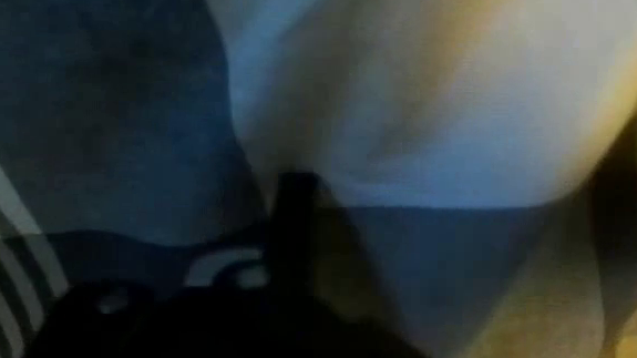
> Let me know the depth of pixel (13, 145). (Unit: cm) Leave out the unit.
16.7
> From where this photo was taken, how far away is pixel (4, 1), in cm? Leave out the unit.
14.5
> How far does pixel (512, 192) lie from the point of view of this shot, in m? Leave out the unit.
0.148
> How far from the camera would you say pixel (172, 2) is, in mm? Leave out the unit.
139
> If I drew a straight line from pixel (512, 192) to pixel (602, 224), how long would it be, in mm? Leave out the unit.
23
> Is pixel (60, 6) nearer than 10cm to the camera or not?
no
